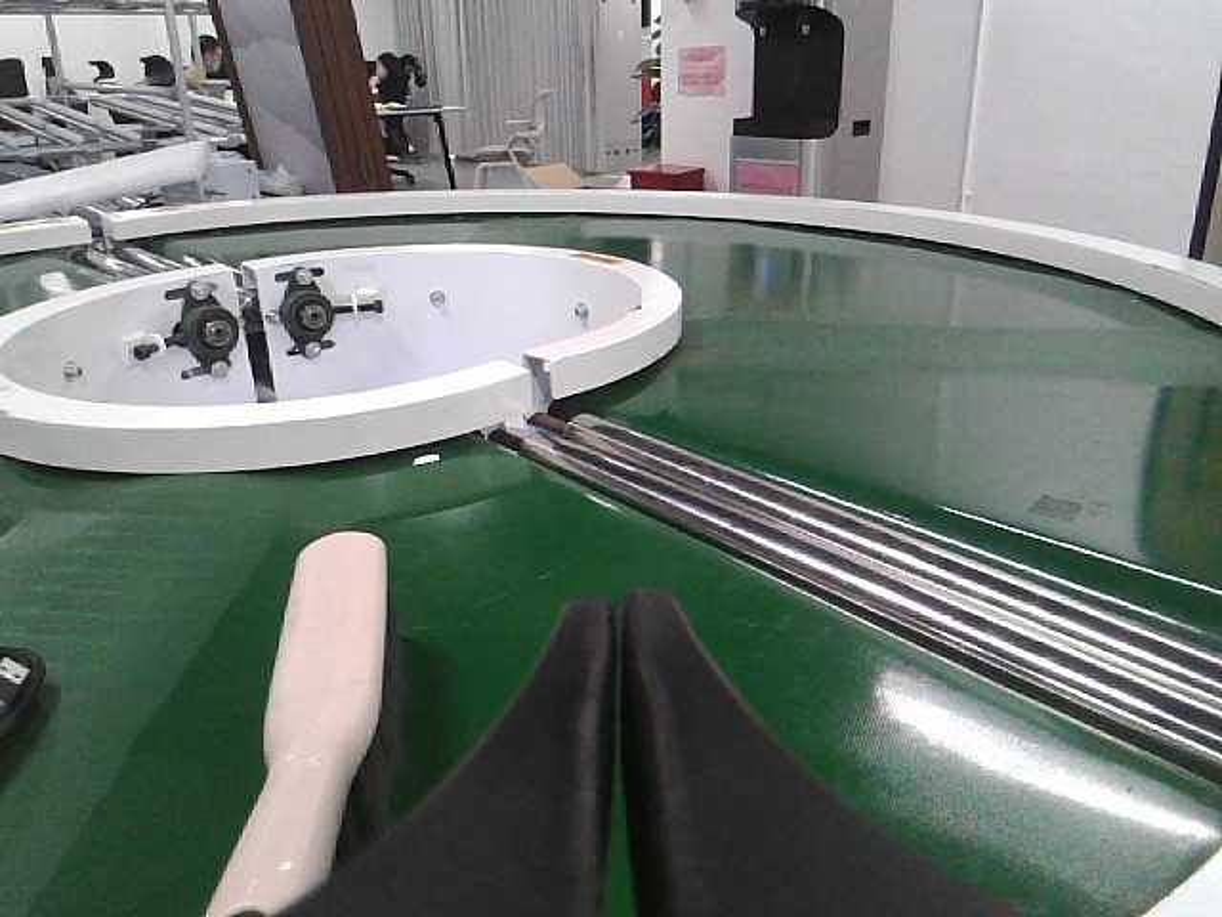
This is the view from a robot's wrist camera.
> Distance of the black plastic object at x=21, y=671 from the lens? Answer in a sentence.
The black plastic object at x=21, y=671 is at a depth of 38.8 cm.
